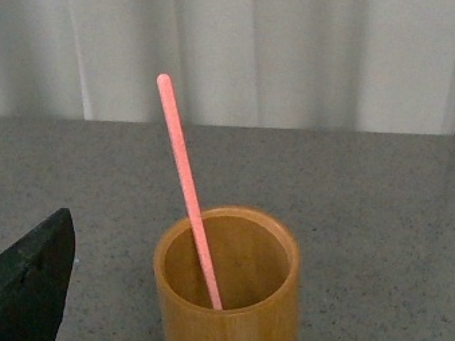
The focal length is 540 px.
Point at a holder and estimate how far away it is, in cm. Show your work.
Location: (227, 326)
Edge pixels: (161, 313), (298, 313)
Size in the image = 298 - 161 = 137 px
Real size ≈ 7.2 cm
Depth = focal length × real size / size in the image = 540 × 7.2 / 137 = 28.4 cm
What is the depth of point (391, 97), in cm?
61.1
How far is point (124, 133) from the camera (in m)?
0.631
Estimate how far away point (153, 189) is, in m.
0.542
